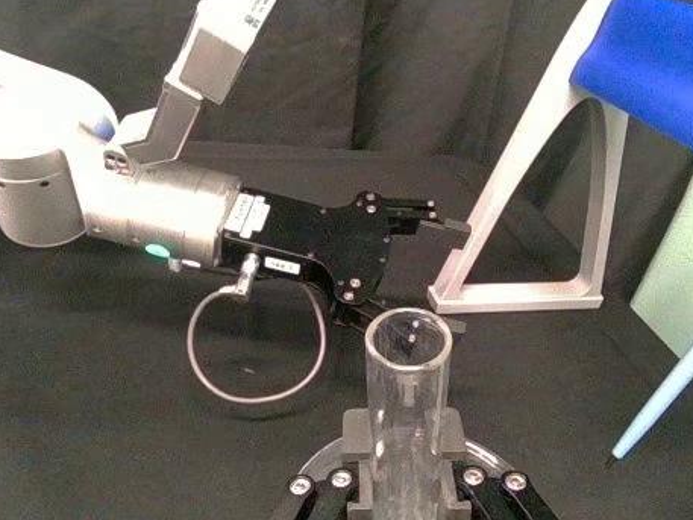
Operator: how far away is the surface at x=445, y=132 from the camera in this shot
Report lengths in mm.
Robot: 826 mm or so.
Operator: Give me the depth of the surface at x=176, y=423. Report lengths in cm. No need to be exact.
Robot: About 38 cm.
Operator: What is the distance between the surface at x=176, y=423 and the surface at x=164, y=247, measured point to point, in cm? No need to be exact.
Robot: Roughly 11 cm.
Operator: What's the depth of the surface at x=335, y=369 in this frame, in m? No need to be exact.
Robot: Approximately 0.44 m.
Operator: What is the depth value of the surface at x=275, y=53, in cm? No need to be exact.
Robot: Its depth is about 74 cm.
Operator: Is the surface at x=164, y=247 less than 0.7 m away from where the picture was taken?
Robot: yes
